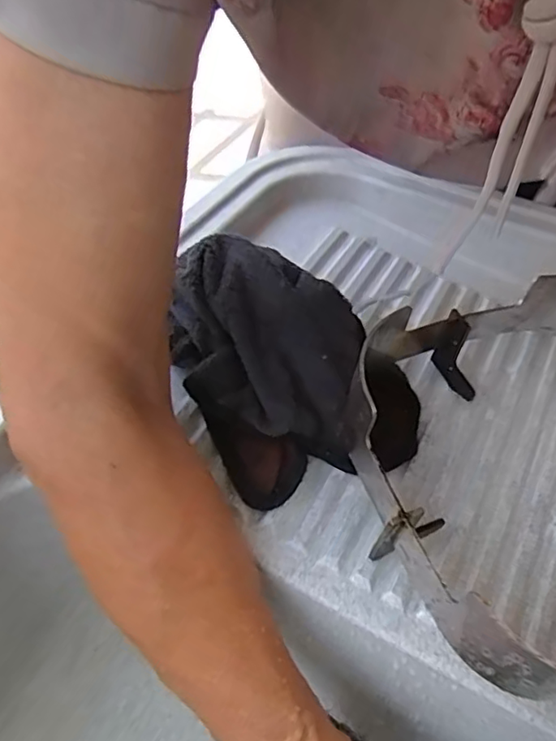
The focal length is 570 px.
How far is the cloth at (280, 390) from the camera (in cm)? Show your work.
Edge pixels: (223, 234), (341, 471)
Real size ≈ 15.3 cm
Apparent size = √((341 - 223)² + (471 - 234)²) = 265 px
Depth = focal length · real size / apparent size = 570 · 15.3 / 265 = 32.9 cm
